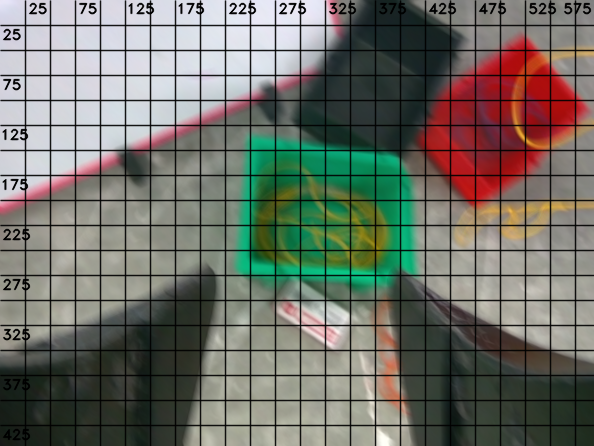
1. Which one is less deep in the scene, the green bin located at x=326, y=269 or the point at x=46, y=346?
the point at x=46, y=346
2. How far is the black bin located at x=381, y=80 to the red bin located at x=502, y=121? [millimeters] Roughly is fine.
167 mm
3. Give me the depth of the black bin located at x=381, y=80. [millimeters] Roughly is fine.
494 mm
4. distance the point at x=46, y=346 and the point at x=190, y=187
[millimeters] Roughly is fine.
341 mm
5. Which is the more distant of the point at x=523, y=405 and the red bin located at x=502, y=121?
the red bin located at x=502, y=121
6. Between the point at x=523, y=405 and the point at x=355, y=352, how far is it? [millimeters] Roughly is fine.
359 mm
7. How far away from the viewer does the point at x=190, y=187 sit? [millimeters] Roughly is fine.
408 mm
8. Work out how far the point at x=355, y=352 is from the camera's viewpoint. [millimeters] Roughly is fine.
395 mm
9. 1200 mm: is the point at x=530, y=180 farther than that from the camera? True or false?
false
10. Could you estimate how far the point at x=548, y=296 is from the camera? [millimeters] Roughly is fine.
457 mm
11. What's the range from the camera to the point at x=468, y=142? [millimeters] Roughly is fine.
491 mm
